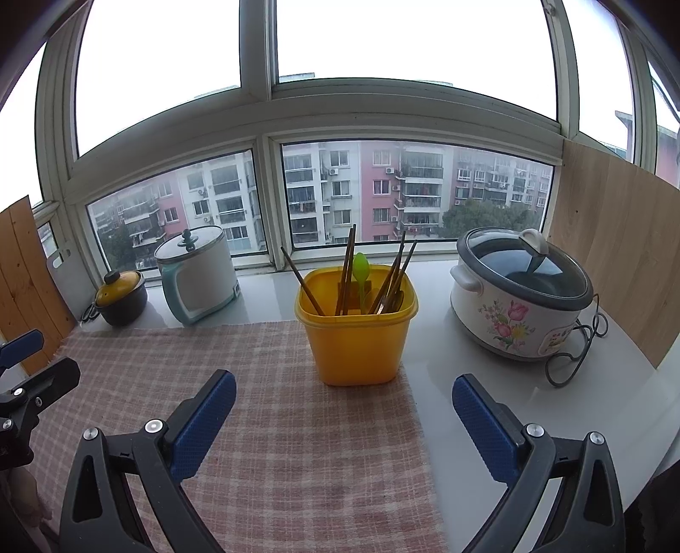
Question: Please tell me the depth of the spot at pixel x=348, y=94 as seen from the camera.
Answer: That's 42.1 centimeters.

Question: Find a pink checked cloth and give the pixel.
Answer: x=276, y=409

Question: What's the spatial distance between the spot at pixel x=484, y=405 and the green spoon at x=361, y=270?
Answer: Estimated: 29.3 centimeters.

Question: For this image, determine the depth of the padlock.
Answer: I can't find the padlock in this picture.

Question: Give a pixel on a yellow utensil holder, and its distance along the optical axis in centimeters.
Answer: x=356, y=332, 28.9 centimeters

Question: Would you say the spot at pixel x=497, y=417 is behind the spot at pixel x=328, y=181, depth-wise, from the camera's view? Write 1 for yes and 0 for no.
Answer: 0

